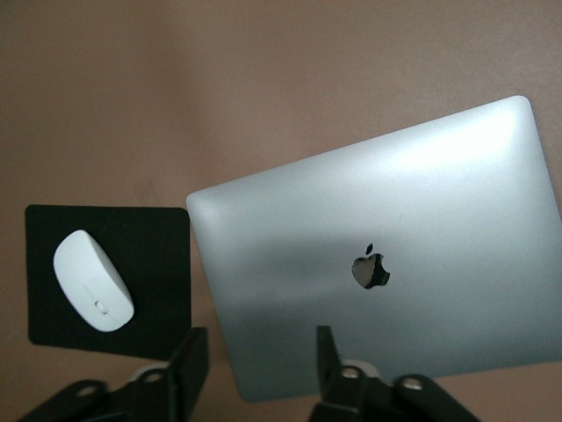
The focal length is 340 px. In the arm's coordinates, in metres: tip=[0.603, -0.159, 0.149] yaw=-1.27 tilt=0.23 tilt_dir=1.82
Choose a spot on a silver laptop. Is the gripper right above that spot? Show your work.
Silver laptop: at (450, 198)
Where the gripper would land: (310, 271)
Error right in the image ~ 0.115 m
Error up in the image ~ 0.065 m
Image right, in the arm's axes = (cos(yaw), sin(yaw)) = (cos(-1.27), sin(-1.27)) = (0.296, -0.955)
Image up, in the arm's axes = (-sin(yaw), cos(yaw)) = (0.955, 0.296)
Move = error right * image right + error up * image up = 0.115 * (0.296, -0.955) + 0.065 * (0.955, 0.296) = (0.096, -0.091) m
New position = tip + move = (0.603, -0.159) + (0.096, -0.091) = (0.699, -0.250) m
Length of the move = sqrt(0.096**2 + (-0.091)**2) = 0.132 m
Lined up (within 0.02 m)? 0.132 >= 0.02, so no
